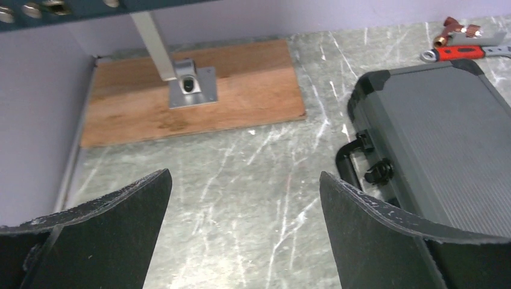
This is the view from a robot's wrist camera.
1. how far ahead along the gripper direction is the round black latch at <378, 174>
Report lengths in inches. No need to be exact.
6 in
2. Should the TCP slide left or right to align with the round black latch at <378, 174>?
Right
